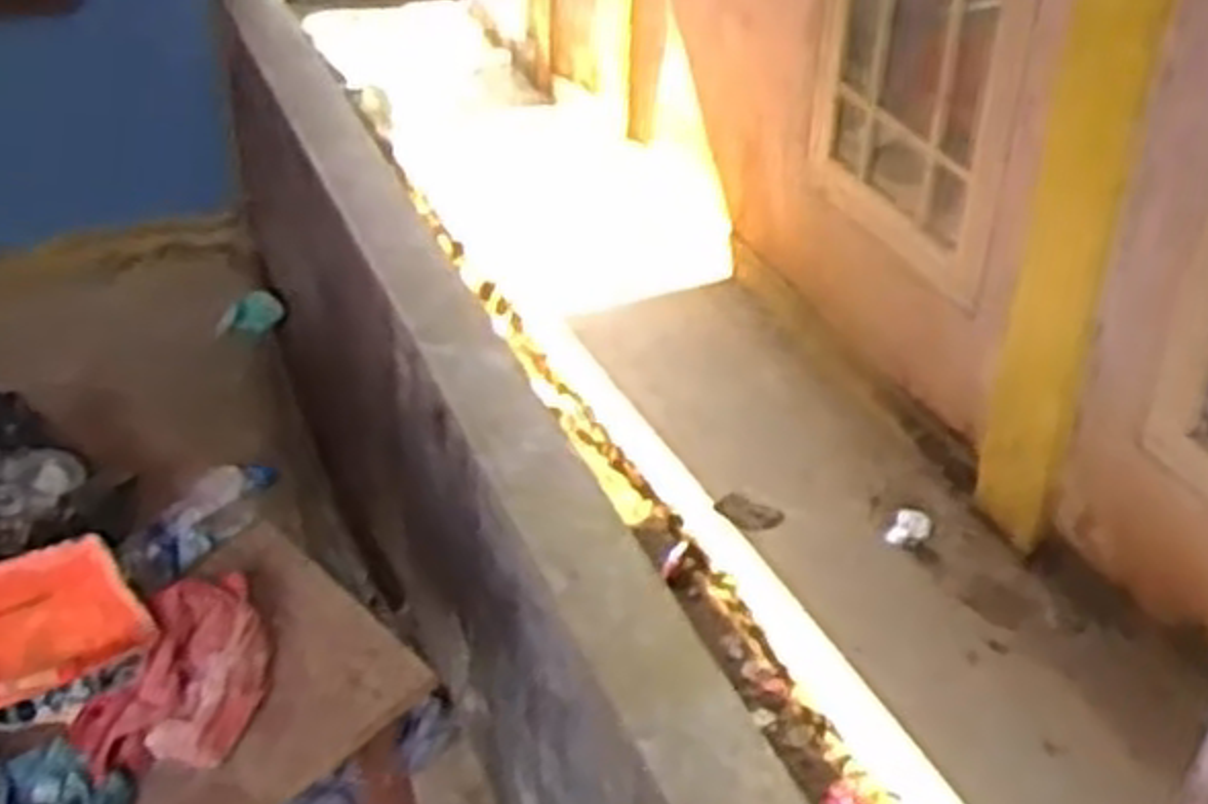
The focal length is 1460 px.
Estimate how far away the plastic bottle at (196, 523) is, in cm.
148.9
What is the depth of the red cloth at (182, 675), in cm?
133.1
